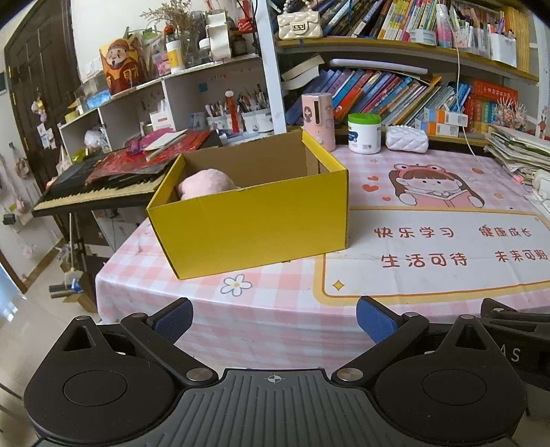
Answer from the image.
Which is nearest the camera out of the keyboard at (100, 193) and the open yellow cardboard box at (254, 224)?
the open yellow cardboard box
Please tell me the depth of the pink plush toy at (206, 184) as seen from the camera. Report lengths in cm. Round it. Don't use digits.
thirty-two centimetres
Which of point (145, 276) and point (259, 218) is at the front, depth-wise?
point (259, 218)
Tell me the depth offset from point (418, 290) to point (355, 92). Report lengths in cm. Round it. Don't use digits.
forty-one centimetres
